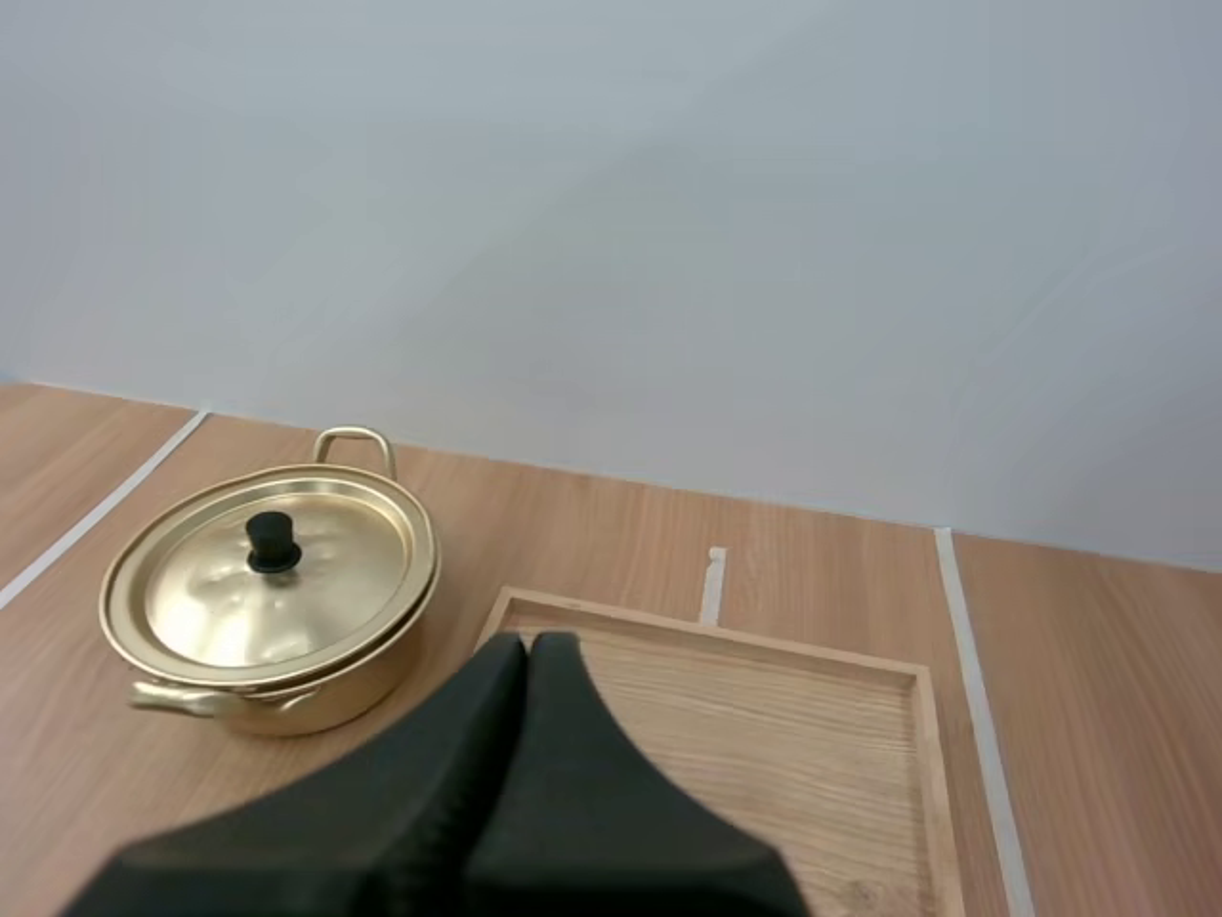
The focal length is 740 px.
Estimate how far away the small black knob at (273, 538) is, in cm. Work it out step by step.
Actual size ~ 3.2 cm
Endpoints: (273, 512), (273, 572)
Size in pixels = 572 - 512 = 60 px
Depth = focal length * actual size / size in pixels = 740 * 3.2 / 60 = 39.5 cm
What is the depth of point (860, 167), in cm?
40.5
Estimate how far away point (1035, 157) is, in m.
0.383
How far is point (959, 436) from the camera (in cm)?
49.6
